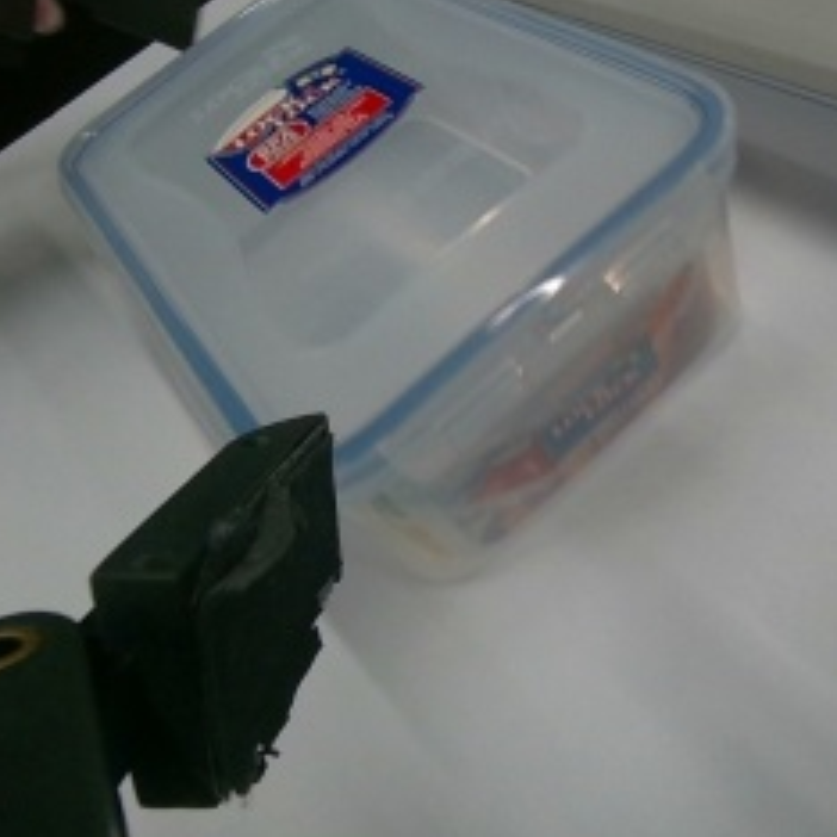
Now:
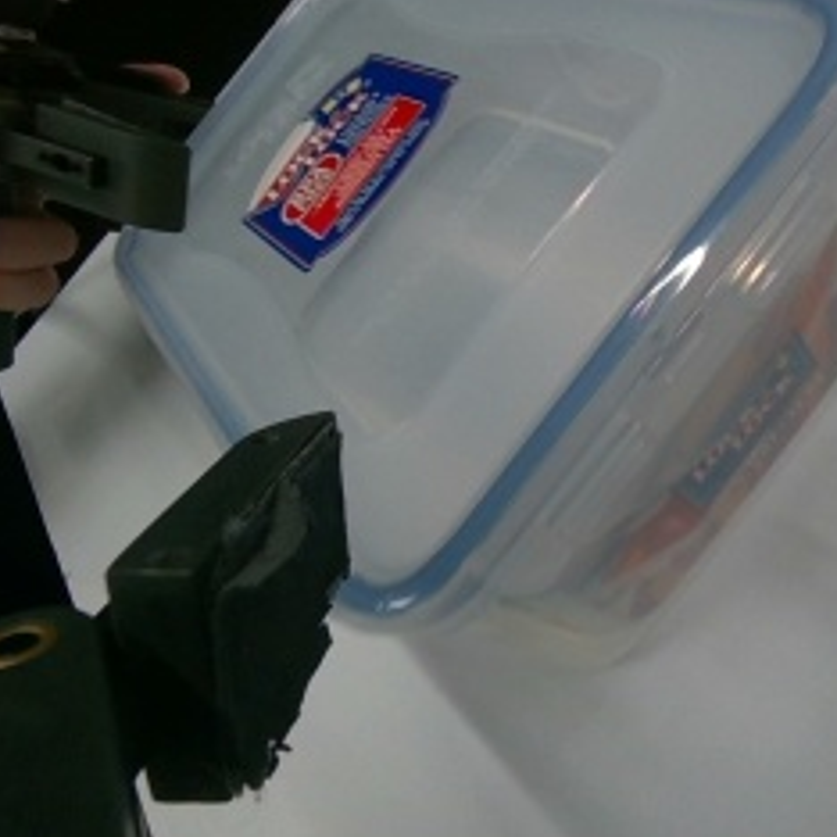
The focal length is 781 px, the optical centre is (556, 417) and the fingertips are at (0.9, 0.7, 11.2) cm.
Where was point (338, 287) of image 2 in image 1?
[284, 231]
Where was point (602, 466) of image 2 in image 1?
[489, 396]
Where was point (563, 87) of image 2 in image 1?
[501, 118]
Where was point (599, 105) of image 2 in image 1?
[527, 139]
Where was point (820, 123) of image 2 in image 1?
[686, 185]
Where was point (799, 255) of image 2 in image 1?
[657, 276]
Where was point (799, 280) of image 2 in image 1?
[655, 296]
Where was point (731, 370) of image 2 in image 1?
[595, 349]
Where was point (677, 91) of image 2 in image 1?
[588, 141]
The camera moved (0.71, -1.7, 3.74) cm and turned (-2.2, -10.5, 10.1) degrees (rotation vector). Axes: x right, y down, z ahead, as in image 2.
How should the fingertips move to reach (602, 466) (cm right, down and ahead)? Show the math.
In image 1: (489, 396)
Lens distortion: small
With the camera's turn undone = (489, 396) rotated by (2.2, 10.5, -10.1) degrees = (626, 365)
Parallax in y = 365 - 466 = -101 px
Pixels from centre = 365 - 417 = -52 px
Depth = (focal length × move down - pixels from centre × move ahead) / parallax = (781 × (-1.7) - (-52) × 3.74) / (-101) = (-1327.7 - (-194.48)) / (-101) = -1133.22 / (-101) = 11.2 cm
Right of the camera = (x - centre x) × depth / focal length = (602 - 556) × 11.2 / 781 = 0.7 cm
Down from the camera = (y - centre y) × depth / focal length = (466 - 417) × 11.2 / 781 = 0.7 cm
Offset = (right, down, depth) - fingertips = (0.7, 0.7, 11.2) - (0.9, 0.7, 11.2) = (-0.2, 0.0, 0.0) cm
Would closing now pinch that exact spot? yes
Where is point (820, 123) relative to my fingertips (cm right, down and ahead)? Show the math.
In image 1: (686, 185)
Lens distortion: small
With the camera's turn undone = (686, 185) rotated by (2.2, 10.5, -10.1) degrees = (792, 107)
Parallax in x = 792 - 820 = -28 px
Pixels from centre = 792 - 556 = 236 px
Depth = (focal length × move right - pixels from centre × move ahead) / parallax = (781 × 0.71 - 236 × 3.74) / (-28) = (554.51 - 882.64) / (-28) = -328.13 / (-28) = 11.7 cm
Right of the camera = (x - centre x) × depth / focal length = (820 - 556) × 11.7 / 781 = 4.0 cm
Down from the camera = (y - centre y) × depth / focal length = (123 - 417) × 11.7 / 781 = -4.4 cm
Offset = (right, down, depth) - fingertips = (4.0, -4.4, 11.7) - (0.9, 0.7, 11.2) = (3.1, -5.1, 0.5) cm
Would closing now pinch that exact spot? no
